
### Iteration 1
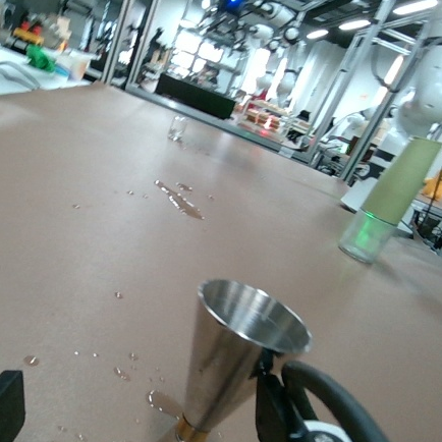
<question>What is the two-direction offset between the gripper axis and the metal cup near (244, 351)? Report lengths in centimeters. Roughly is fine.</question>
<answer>About 4cm right and 2cm up.</answer>

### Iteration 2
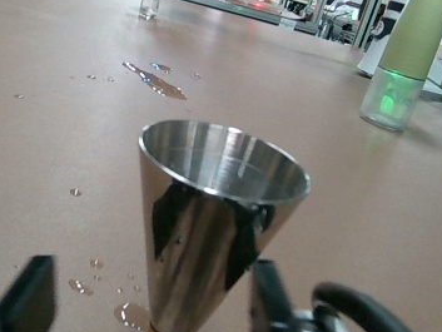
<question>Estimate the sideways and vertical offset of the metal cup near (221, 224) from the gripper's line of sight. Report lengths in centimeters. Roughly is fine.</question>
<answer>Shift 2cm right and 3cm up.</answer>
